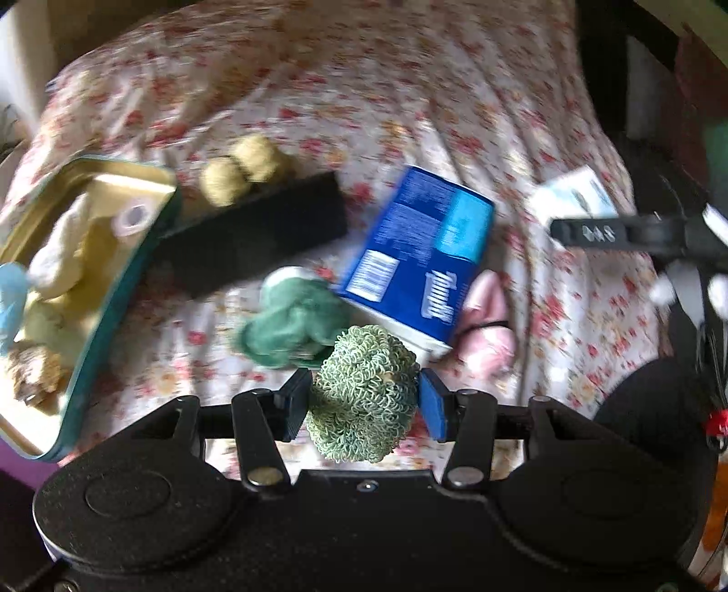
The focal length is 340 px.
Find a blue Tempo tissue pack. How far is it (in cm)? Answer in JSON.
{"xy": [415, 268], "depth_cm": 26.6}
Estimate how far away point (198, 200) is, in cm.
31.4
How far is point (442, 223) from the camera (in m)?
0.286
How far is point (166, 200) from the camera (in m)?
0.261
